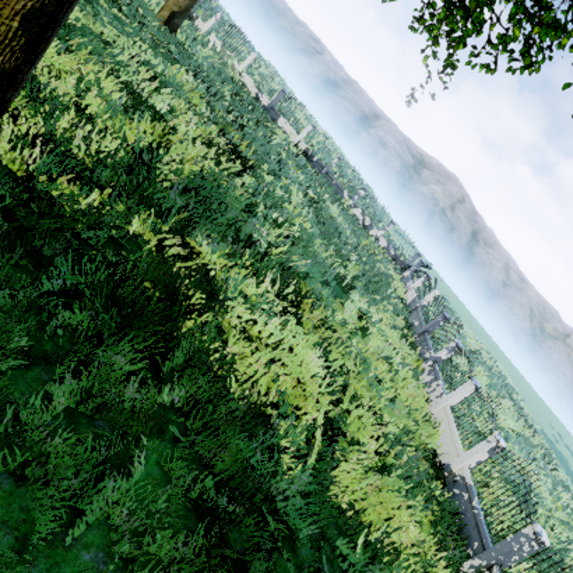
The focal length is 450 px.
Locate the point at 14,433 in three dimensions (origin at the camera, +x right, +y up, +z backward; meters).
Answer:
(-2.76, -1.51, -5.11)

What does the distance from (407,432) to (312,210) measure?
37.9 feet

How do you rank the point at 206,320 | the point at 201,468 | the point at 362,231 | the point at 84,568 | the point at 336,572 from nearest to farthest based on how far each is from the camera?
the point at 84,568 → the point at 201,468 → the point at 336,572 → the point at 206,320 → the point at 362,231

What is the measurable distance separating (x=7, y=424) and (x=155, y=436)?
1957mm

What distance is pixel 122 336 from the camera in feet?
22.8

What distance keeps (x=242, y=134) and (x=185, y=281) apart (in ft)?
49.9

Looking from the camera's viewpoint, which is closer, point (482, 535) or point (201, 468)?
point (201, 468)

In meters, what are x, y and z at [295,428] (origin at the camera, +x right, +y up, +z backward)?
(0.25, -2.90, -9.44)

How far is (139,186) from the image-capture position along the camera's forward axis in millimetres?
10479

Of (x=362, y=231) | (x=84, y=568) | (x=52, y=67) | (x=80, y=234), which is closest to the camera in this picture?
(x=84, y=568)

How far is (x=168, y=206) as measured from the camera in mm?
10928

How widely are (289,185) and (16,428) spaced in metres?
19.0

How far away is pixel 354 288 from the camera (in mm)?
18777

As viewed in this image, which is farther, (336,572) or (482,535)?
(482,535)

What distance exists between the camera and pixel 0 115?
25.3 feet

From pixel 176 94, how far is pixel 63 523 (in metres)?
16.1

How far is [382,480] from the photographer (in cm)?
1013

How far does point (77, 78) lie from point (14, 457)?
32.0ft

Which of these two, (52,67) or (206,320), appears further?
(52,67)

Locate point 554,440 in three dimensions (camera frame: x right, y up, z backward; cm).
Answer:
(2946, -1691, -4671)

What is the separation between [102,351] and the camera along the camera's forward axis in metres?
6.89

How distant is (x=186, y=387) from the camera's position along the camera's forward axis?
7.30 m

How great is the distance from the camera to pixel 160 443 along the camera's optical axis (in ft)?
21.8
